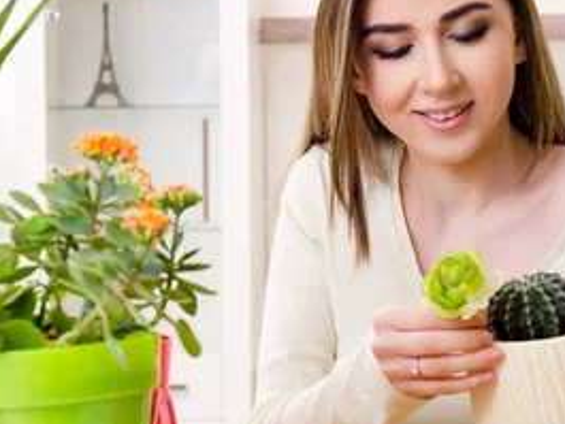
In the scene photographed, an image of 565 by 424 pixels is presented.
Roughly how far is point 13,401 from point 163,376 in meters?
0.42

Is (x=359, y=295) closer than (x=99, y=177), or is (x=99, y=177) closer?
(x=99, y=177)

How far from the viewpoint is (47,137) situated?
4216mm

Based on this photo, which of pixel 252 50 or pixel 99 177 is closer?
pixel 99 177

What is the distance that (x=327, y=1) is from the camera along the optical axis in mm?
2144

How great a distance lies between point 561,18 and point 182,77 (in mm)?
1039

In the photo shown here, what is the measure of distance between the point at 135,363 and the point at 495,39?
1.04 metres

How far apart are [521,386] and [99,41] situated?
9.70ft

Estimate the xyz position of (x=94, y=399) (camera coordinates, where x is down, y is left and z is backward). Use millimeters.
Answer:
(139, 139, -1144)

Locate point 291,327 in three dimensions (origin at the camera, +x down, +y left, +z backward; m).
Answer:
(0.17, -0.01, -2.27)

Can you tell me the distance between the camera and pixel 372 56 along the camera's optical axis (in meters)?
2.11

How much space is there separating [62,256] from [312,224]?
116 centimetres

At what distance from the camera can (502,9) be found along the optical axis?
209cm

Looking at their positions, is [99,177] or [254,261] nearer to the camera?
[99,177]

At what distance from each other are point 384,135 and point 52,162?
6.59ft

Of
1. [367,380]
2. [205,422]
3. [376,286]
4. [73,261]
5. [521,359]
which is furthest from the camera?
[205,422]

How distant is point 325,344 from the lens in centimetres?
231

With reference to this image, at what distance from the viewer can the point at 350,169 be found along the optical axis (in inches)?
90.9

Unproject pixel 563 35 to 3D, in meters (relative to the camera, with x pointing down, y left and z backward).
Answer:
(-0.47, -0.75, -4.11)

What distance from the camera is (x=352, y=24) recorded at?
2.11 metres

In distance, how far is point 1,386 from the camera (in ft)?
3.71

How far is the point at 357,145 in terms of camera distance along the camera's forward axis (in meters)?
2.31

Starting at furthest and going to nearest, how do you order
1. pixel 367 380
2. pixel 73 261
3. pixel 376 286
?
pixel 376 286
pixel 367 380
pixel 73 261
